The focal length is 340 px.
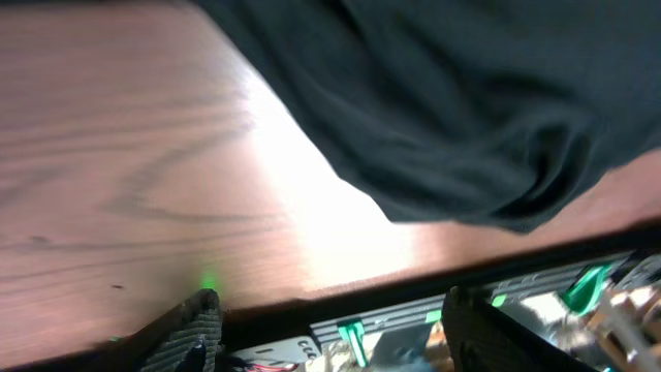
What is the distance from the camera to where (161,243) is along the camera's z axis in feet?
0.69

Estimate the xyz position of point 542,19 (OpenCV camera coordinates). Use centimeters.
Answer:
(9.0, -7.2, 14.2)

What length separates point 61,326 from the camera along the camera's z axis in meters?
0.26

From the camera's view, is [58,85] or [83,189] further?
[83,189]

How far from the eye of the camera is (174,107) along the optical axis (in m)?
0.15

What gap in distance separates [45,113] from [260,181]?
0.10 metres

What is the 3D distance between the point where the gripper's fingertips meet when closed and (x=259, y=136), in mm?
97

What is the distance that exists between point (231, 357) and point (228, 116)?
0.23m

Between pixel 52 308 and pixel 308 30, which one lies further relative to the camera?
pixel 52 308

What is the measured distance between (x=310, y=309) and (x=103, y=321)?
170mm

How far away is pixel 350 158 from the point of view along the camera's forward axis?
0.592ft

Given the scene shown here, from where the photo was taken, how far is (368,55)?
5.55 inches

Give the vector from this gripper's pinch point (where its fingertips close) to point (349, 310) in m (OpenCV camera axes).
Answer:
(0.016, 0.077, 0.205)

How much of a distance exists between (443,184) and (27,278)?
0.891 feet

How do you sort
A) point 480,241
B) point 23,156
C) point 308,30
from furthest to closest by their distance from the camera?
point 480,241, point 23,156, point 308,30

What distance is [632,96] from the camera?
0.18 meters

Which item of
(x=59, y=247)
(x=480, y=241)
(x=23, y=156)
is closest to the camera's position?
(x=23, y=156)

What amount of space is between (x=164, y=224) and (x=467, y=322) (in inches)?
7.03

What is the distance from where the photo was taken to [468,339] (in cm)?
8.0

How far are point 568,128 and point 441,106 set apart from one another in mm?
85

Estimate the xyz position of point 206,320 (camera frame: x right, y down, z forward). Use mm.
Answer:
(-32, 34, 85)

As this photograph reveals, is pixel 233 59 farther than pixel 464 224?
No

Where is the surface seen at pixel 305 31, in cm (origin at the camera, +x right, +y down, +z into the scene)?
(-1.1, -6.0, 13.0)

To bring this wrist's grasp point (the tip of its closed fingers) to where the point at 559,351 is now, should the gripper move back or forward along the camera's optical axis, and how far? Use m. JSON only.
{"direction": "back", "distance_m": 0.036}

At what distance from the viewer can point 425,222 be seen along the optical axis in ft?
0.79

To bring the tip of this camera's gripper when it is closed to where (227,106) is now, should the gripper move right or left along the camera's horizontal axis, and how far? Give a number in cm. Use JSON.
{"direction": "left", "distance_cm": 4.6}

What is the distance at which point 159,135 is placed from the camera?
0.15m
